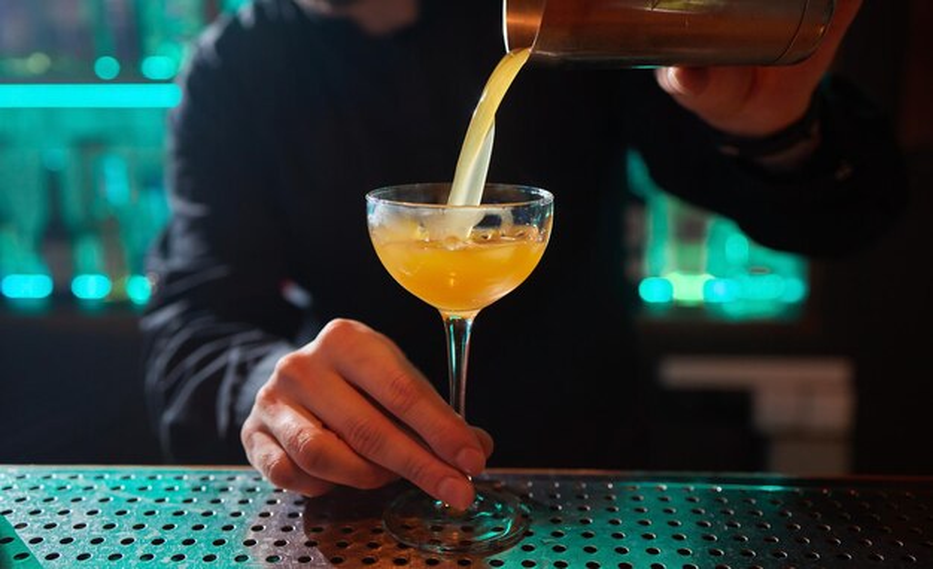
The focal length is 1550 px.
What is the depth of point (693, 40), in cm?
66.4
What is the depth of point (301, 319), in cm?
105.4
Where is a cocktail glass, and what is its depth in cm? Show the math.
Position in the image: (459, 291)
Edges: (447, 186), (456, 550)
Size in pixels = sqrt((456 - 447)**2 + (550 - 186)**2) = 364 px
Physical size ~ 16.3 cm
Depth = focal length * physical size / size in pixels = 1550 * 16.3 / 364 = 69.4 cm
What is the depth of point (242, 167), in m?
0.993
